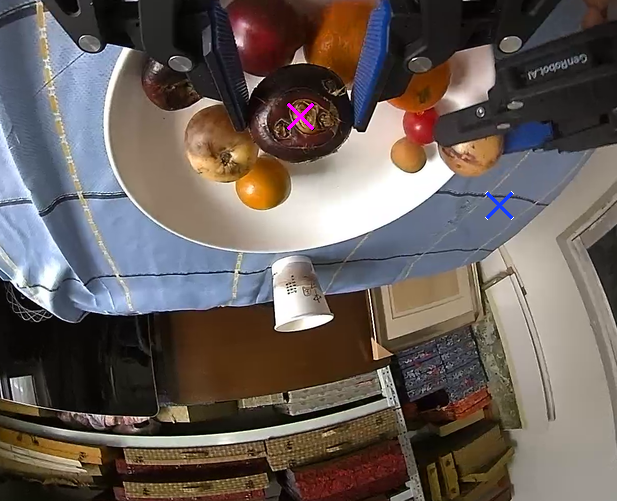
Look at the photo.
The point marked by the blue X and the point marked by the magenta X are 442 mm apart.
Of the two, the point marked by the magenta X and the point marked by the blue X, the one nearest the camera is the point marked by the magenta X.
